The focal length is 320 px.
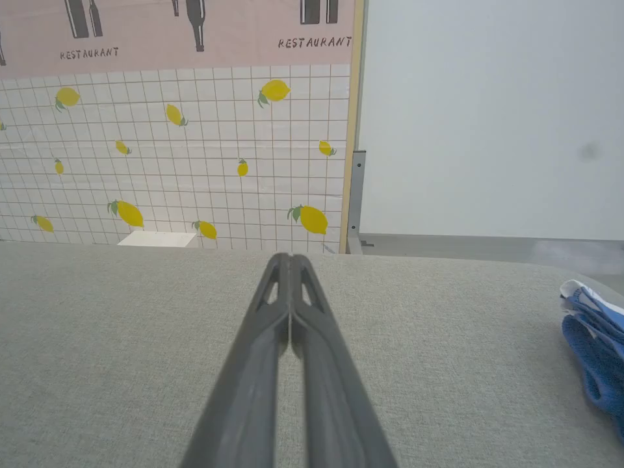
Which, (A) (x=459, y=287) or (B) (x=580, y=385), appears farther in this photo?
(A) (x=459, y=287)

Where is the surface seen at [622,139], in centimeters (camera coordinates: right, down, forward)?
(88.7, -27.1, 97.5)

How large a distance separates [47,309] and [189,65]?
0.701 metres

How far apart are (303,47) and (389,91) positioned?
301 mm

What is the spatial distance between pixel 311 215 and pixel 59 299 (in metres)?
0.694

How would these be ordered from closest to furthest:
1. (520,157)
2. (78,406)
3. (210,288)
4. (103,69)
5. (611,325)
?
(78,406) < (611,325) < (210,288) < (103,69) < (520,157)

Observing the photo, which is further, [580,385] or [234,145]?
[234,145]

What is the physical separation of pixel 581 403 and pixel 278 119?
78.3 centimetres

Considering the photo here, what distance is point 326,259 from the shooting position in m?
0.446

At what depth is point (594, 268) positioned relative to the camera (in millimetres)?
1163

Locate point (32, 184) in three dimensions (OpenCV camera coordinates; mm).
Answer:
(-921, -165, 952)

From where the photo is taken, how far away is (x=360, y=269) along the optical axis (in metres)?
0.422

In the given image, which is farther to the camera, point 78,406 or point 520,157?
point 520,157

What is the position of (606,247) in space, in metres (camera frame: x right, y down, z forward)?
(0.967, 0.046, 1.132)

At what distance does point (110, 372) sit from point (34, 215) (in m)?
1.109

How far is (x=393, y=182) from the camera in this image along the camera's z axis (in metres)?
1.063

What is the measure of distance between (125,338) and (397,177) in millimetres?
931

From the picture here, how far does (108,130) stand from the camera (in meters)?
0.866

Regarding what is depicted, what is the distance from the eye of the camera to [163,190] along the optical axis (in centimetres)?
94.3

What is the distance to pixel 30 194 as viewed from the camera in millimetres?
968

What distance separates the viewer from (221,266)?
41.8cm

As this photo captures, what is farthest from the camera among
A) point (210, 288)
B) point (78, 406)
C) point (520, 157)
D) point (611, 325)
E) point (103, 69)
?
point (520, 157)

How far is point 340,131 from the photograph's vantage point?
84.9 centimetres
